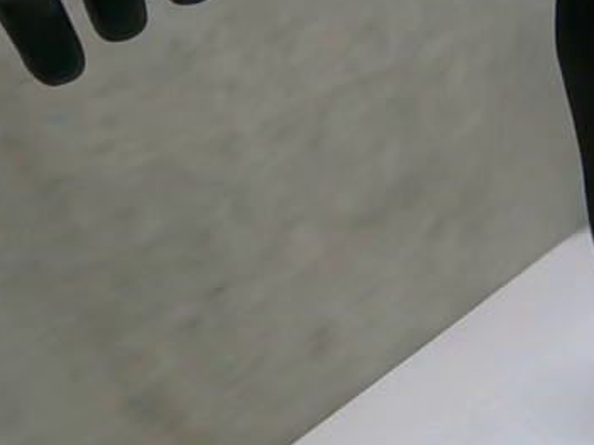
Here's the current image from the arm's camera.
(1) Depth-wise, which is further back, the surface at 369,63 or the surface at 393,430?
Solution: the surface at 369,63
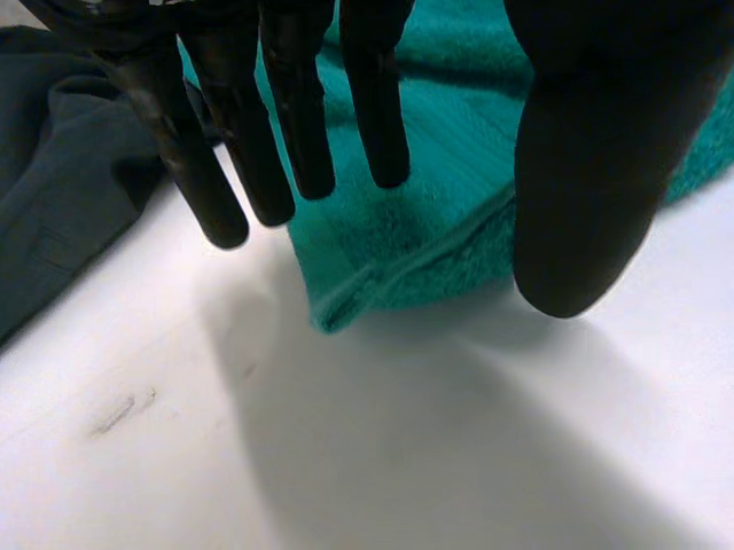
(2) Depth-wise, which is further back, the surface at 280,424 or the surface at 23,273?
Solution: the surface at 23,273
